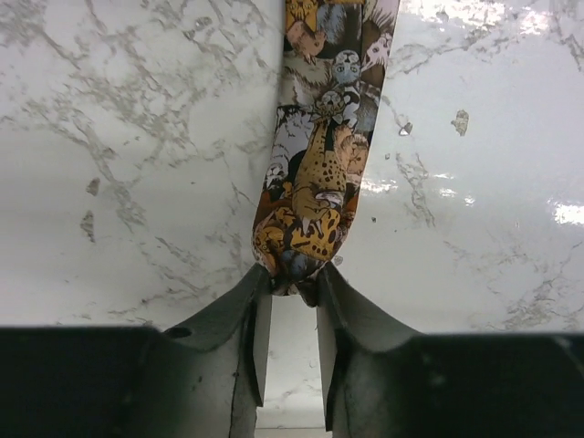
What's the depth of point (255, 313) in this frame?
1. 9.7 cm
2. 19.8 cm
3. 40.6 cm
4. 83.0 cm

1

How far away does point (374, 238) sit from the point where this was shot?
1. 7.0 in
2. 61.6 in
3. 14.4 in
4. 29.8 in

1

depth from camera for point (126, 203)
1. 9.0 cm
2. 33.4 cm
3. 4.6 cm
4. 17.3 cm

4

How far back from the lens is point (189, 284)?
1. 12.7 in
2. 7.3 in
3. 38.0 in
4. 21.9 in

2

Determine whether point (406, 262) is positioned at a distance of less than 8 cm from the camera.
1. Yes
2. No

2

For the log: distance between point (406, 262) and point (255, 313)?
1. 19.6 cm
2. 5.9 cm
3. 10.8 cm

3

